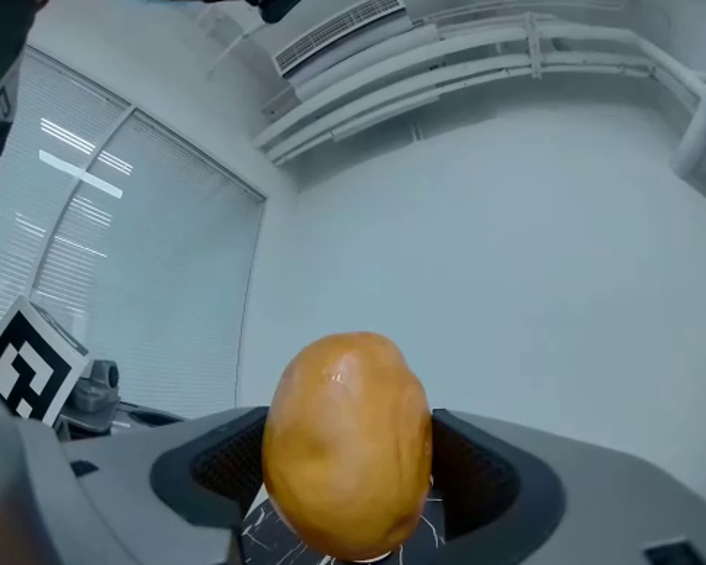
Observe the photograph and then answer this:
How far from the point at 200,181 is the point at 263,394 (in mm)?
1455

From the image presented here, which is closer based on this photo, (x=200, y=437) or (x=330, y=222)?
(x=200, y=437)

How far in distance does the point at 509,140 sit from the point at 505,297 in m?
1.039

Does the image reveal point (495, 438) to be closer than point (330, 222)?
Yes

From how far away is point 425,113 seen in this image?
156.1 cm

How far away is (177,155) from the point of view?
108.1cm

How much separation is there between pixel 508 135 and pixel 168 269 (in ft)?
7.126

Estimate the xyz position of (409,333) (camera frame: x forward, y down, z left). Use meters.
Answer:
(1.039, 0.249, -0.277)

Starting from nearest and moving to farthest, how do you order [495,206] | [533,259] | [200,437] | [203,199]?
[200,437], [533,259], [495,206], [203,199]

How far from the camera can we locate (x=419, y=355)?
0.975 m

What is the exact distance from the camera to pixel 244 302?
4.459 feet

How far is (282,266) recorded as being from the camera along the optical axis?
1697mm

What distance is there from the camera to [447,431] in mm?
77

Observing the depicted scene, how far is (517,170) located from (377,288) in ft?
3.514

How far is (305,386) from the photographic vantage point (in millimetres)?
81

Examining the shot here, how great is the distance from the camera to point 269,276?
1561 millimetres

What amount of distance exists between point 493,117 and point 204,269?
2.158m

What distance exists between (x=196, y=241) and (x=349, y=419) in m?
1.458

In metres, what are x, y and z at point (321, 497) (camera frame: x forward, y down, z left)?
(0.056, 0.074, 0.011)

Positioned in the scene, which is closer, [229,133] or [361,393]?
[361,393]

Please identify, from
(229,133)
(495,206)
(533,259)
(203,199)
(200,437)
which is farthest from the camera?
(229,133)

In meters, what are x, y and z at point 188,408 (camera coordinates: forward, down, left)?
(0.888, 0.641, 0.871)

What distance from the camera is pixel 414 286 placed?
111.0 cm
